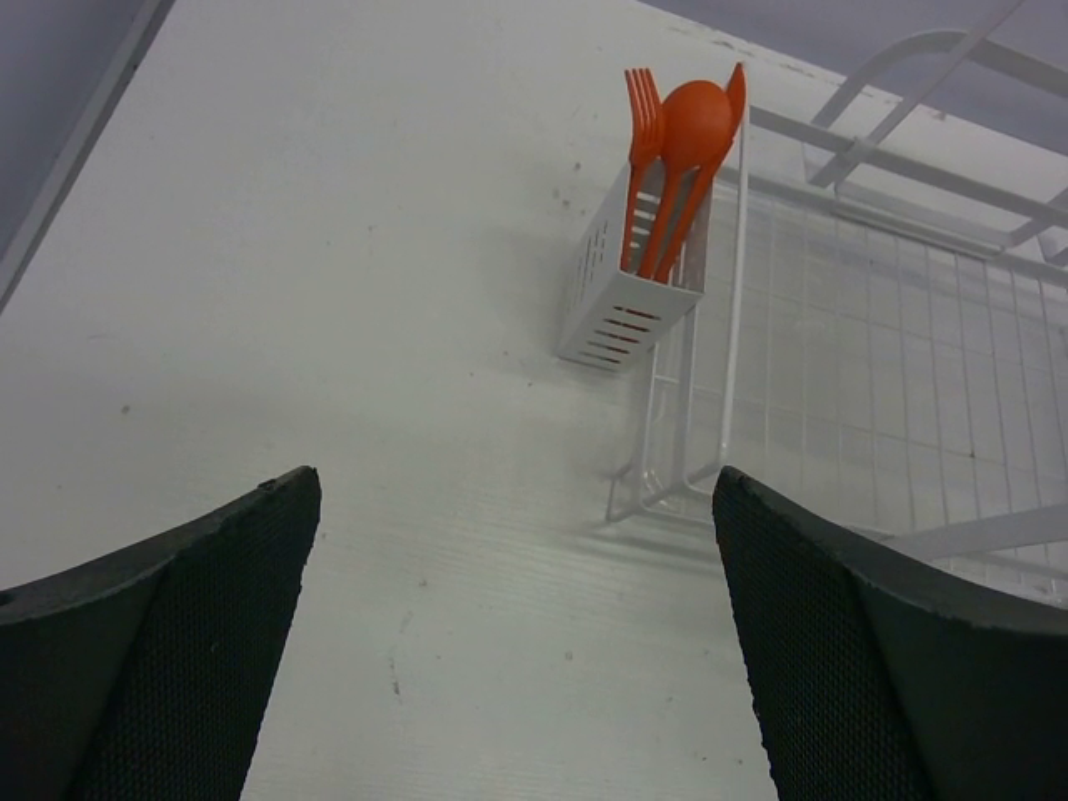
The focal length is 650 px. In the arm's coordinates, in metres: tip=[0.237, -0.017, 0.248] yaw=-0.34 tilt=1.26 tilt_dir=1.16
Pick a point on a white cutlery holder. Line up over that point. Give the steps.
White cutlery holder: pixel (626, 294)
Going straight down, the gripper lands at: (427, 614)
Gap right in the image ≈ 0.087 m
Gap up in the image ≈ 0.154 m
Image right, in the arm's axes = (cos(yaw), sin(yaw)) = (cos(-0.34), sin(-0.34)) = (0.943, -0.333)
Image up, in the arm's axes = (-sin(yaw), cos(yaw)) = (0.333, 0.943)
Move = gap right * image right + gap up * image up = 0.087 * (0.943, -0.333) + 0.154 * (0.333, 0.943) = (0.133, 0.116) m
Target = tip + move = (0.237, -0.017) + (0.133, 0.116) = (0.370, 0.099) m
Length of the move = sqrt(0.133^2 + 0.116^2) = 0.176 m
Lined up before moving (within 0.02 m)? 0.176 >= 0.02, so no
